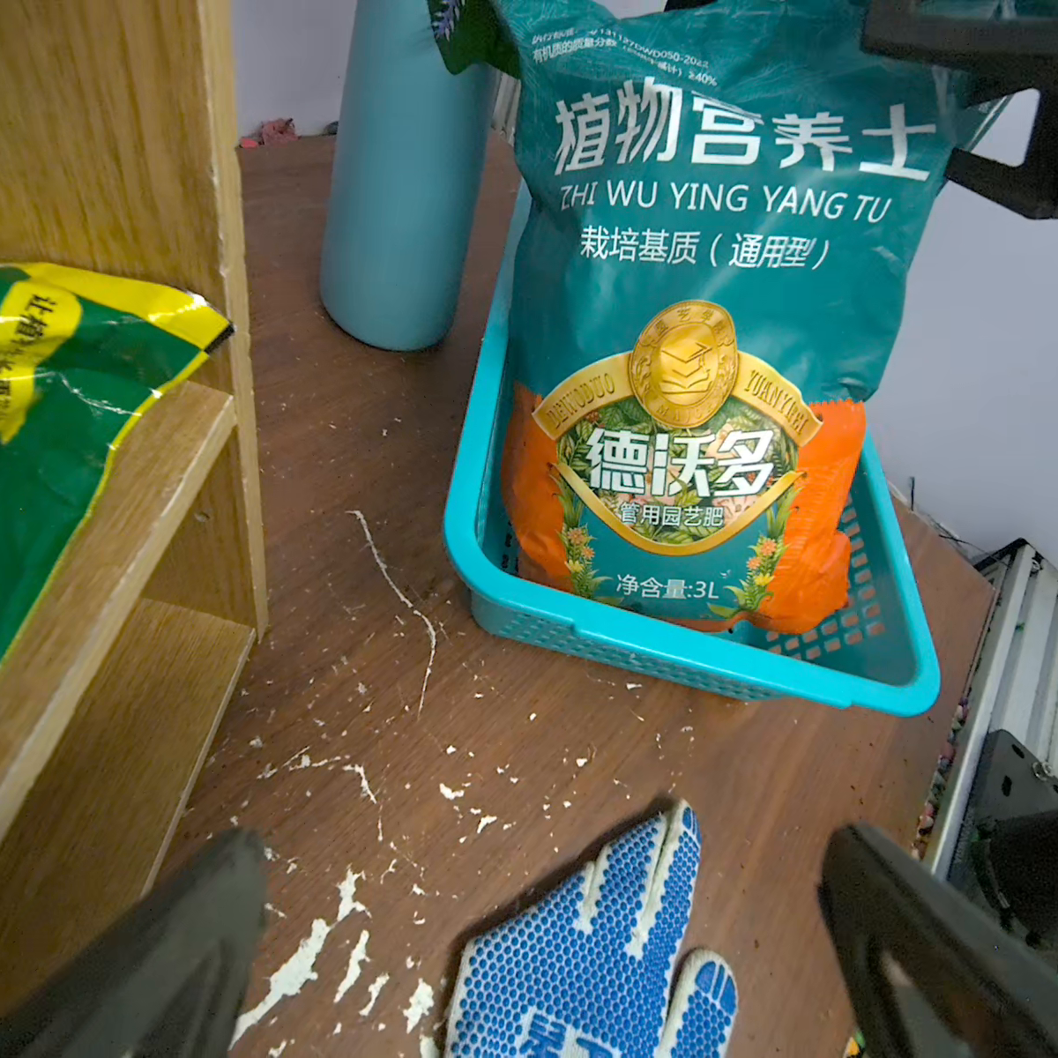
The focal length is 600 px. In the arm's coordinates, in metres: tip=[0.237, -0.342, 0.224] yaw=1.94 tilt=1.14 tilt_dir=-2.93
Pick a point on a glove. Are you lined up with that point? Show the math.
Glove: at (565, 975)
Where the gripper would land if lowered straight down: (371, 946)
Offset right in the picture ≈ 0.085 m
Offset up in the picture ≈ -0.008 m
Picture right, in the arm's axes = (cos(yaw), sin(yaw)) = (cos(1.94), sin(1.94)) = (-0.361, 0.933)
Picture up, in the arm's axes = (-sin(yaw), cos(yaw)) = (-0.933, -0.361)
Move = offset right × picture right + offset up × picture up = 0.085 × (-0.361, 0.933) + (-0.008) × (-0.933, -0.361) = (-0.023, 0.082) m
New position = tip + move = (0.237, -0.342) + (-0.023, 0.082) = (0.214, -0.260) m
Length of the move = √((-0.023)² + 0.082²) = 0.085 m
Lined up (within 0.02 m)? 0.085 ≥ 0.02, so no
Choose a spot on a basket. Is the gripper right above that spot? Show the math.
Basket: at (876, 641)
Where the gripper would land if lowered straight down: (371, 946)
Offset right in the picture ≈ 0.239 m
Offset up in the picture ≈ 0.130 m
Picture right, in the arm's axes = (cos(yaw), sin(yaw)) = (cos(1.94), sin(1.94)) = (-0.361, 0.933)
Picture up, in the arm's axes = (-sin(yaw), cos(yaw)) = (-0.933, -0.361)
Move = offset right × picture right + offset up × picture up = 0.239 × (-0.361, 0.933) + 0.130 × (-0.933, -0.361) = (-0.208, 0.176) m
New position = tip + move = (0.237, -0.342) + (-0.208, 0.176) = (0.029, -0.166) m
Length of the move = √((-0.208)² + 0.176²) = 0.272 m
Lined up (within 0.02 m)? 0.272 ≥ 0.02, so no
